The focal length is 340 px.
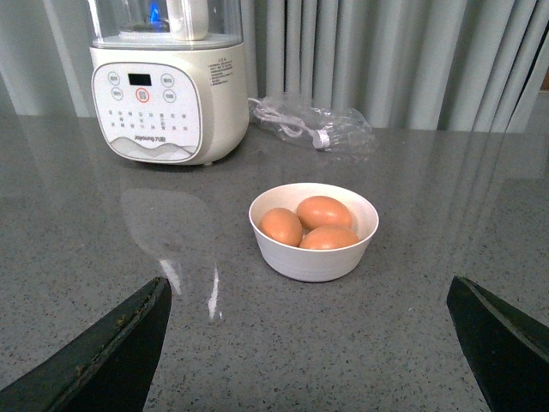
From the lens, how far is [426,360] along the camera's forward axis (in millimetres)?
236

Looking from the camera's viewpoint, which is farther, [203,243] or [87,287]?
[203,243]

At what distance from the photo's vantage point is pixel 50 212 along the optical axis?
0.41 meters

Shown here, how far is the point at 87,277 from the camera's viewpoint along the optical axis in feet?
1.01

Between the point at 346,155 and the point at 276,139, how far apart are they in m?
0.14

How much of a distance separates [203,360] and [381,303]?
0.484 feet

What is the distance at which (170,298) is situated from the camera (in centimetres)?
10.4

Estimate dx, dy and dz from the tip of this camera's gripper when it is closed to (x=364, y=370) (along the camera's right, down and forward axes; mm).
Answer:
(52, 86, 129)

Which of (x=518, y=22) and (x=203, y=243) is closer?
(x=203, y=243)

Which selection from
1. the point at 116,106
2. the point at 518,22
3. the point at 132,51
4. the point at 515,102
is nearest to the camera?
the point at 132,51

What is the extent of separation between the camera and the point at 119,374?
0.07m

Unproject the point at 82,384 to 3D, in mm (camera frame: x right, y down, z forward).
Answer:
(-36, 33, 64)

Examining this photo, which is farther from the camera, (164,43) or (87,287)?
(164,43)

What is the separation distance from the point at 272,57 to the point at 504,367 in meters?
0.66

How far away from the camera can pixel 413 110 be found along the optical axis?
69.8 cm

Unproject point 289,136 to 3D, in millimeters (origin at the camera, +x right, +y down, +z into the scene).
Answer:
(26, -135, 631)

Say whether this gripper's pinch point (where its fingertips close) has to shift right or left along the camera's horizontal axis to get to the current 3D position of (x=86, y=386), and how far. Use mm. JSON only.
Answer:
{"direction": "left", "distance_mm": 44}

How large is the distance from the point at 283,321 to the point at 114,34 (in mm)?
449

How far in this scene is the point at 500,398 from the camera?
0.08 metres

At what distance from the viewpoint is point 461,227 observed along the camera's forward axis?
385 millimetres

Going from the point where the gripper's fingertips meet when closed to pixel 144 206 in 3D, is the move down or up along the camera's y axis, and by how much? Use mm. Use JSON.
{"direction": "up", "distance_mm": 27}

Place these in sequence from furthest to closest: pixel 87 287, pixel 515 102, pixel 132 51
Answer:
pixel 515 102 > pixel 132 51 > pixel 87 287

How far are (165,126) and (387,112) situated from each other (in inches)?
17.95

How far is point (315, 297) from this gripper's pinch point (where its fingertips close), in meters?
0.20

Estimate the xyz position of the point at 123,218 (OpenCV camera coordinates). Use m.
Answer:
(-0.175, 0.009, 0.394)

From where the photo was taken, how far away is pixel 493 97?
25.77 inches

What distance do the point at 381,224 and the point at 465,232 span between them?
0.09 meters
